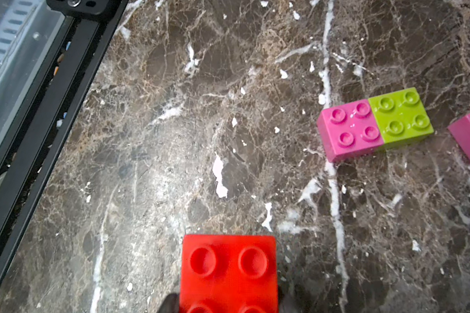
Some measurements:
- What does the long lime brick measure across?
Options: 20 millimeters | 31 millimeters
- 31 millimeters
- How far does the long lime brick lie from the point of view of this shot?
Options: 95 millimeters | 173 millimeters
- 173 millimeters
